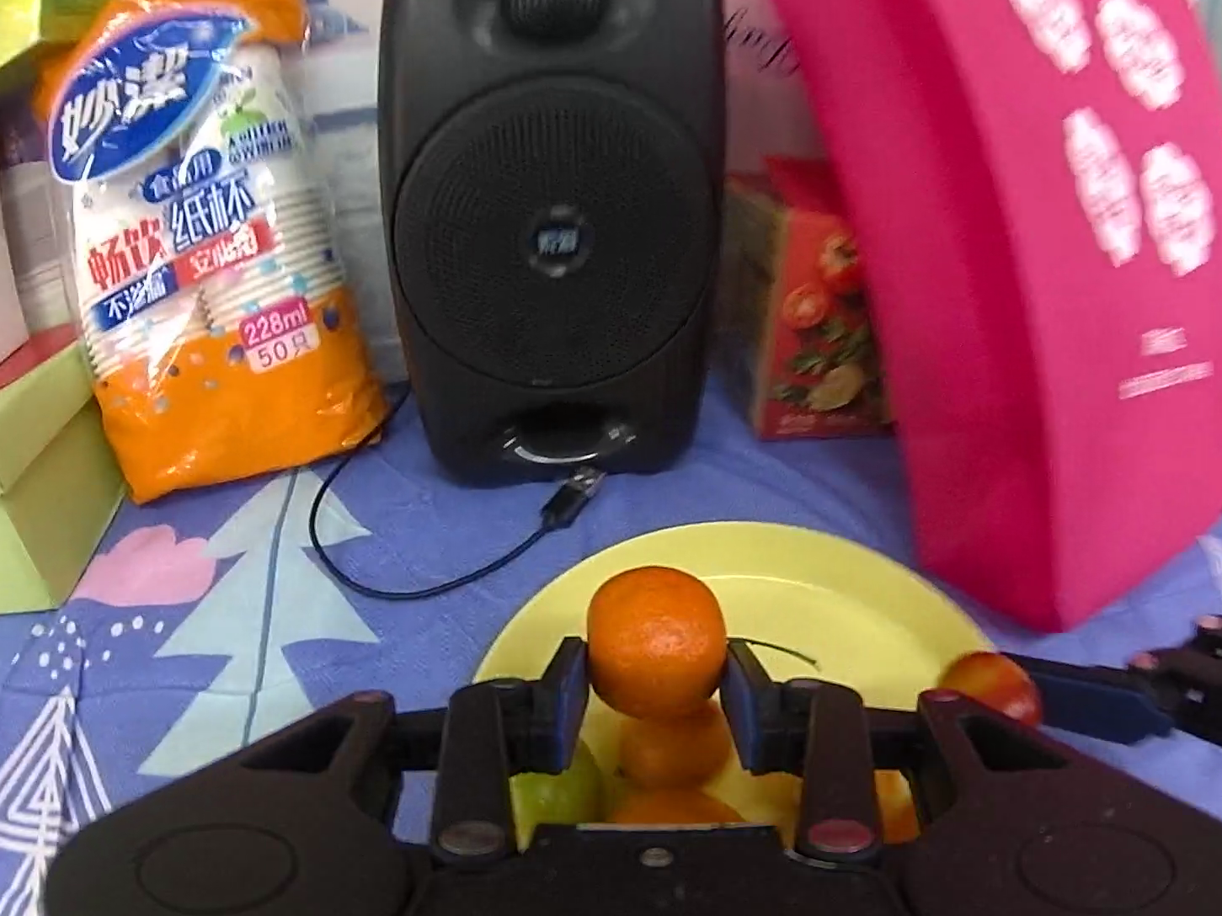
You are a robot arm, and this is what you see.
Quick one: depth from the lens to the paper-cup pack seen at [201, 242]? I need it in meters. 0.20m, roughly.
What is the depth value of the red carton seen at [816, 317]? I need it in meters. Maybe 0.27m.
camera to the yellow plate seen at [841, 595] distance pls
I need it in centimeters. I'd say 23cm.
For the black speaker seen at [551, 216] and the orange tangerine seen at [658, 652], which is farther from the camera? The black speaker lies farther out.
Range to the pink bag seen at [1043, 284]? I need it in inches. About 7in from the camera.
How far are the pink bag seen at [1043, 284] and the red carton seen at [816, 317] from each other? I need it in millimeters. I get 111mm.
